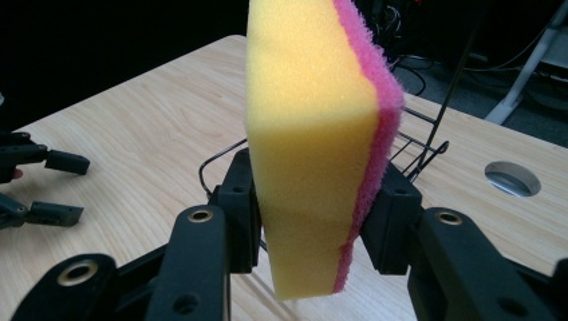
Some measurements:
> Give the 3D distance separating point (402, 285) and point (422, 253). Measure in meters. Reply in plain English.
As the crow flies, point (402, 285) to point (422, 253) is 0.193 m.
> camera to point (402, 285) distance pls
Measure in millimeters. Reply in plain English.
The depth of point (402, 285) is 233 mm.
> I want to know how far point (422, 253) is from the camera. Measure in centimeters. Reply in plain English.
The distance from the camera to point (422, 253) is 6.9 cm.
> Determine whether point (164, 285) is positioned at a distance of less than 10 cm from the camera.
yes
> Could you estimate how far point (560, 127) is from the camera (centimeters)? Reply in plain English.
The distance from the camera to point (560, 127) is 134.3 cm.
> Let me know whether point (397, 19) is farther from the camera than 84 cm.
yes
